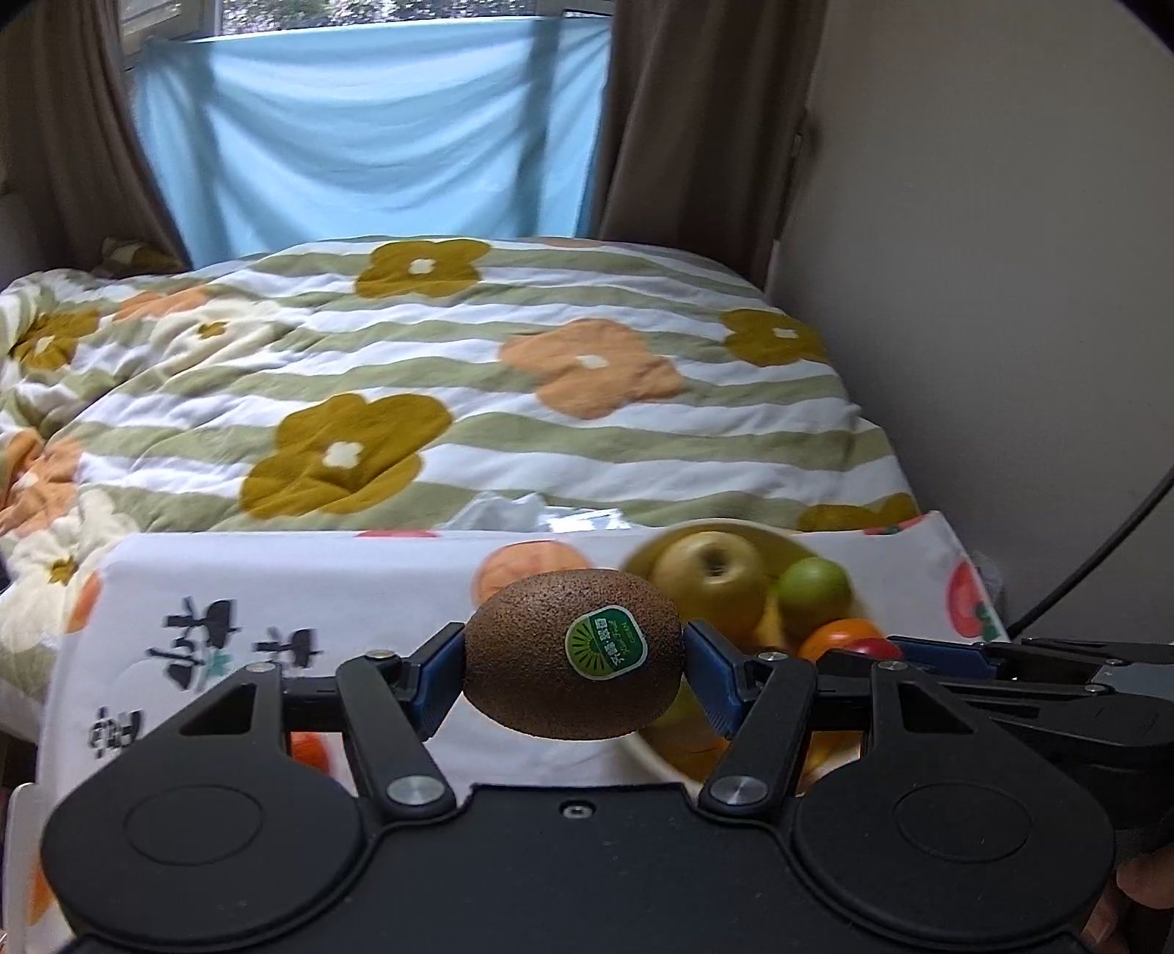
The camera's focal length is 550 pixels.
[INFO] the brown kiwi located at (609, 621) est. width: 5.4 cm.
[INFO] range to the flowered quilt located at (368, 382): 77.6 cm.
